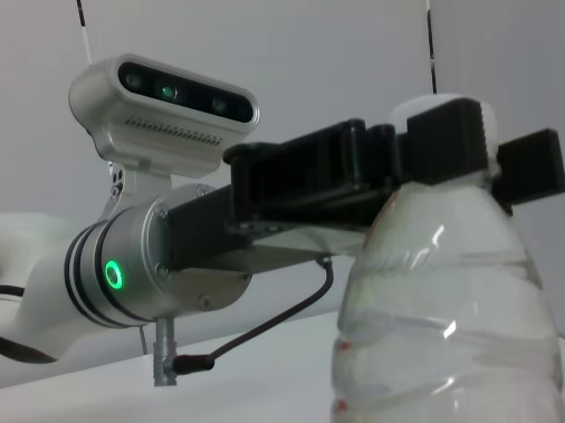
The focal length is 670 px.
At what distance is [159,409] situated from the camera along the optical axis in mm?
654

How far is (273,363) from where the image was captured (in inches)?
28.51

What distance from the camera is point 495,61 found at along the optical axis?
0.72 m

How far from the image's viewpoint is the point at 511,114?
2.341 feet

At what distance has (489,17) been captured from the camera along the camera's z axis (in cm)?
71.7

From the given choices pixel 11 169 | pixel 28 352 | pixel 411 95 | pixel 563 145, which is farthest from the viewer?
pixel 411 95

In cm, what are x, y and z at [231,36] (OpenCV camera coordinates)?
(-5.8, -20.0, 77.3)

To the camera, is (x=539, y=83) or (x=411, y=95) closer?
(x=539, y=83)

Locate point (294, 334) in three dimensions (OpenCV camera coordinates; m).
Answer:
(0.014, 0.145, 0.799)

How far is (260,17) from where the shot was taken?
0.78m

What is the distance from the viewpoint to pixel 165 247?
0.24 m

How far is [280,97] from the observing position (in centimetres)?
80.2

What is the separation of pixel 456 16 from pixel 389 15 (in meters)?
0.08

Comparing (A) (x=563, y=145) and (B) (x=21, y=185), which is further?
(B) (x=21, y=185)

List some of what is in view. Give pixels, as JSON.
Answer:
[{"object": "bottle", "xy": [441, 334]}]

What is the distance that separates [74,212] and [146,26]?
0.22 meters

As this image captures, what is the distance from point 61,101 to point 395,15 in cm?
40.2

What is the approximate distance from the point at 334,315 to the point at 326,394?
0.20 meters
